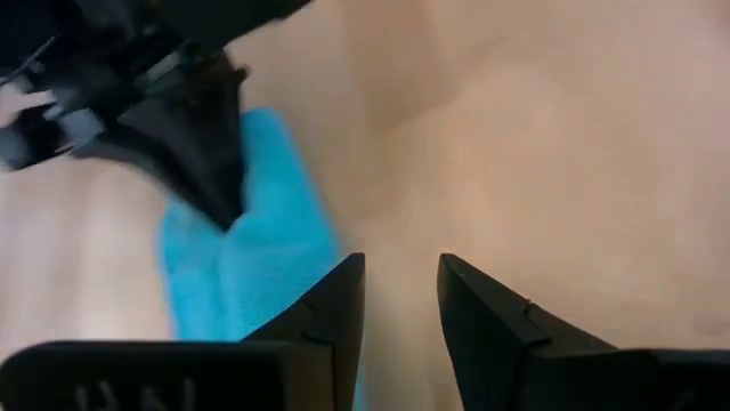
Prompt: What distance separates the spot at 123,250 from the camera?
[A] 25.6 cm
[B] 17.6 cm
[C] 37.2 cm
[D] 54.0 cm
Response: [A] 25.6 cm

Prompt: Would you say the spot at 426,133 is behind the spot at 71,175, depth-wise, from the camera's view?
[A] Yes
[B] No
Response: [B] No

Prompt: What distance is the spot at 568,66 from the camera at?
[A] 16.0 cm
[B] 7.4 cm
Response: [A] 16.0 cm

Prompt: Give an estimate of the distance between the spot at 315,362 and the spot at 71,175.
[A] 37.1 cm
[B] 20.7 cm
[C] 66.7 cm
[D] 119.7 cm
Response: [A] 37.1 cm

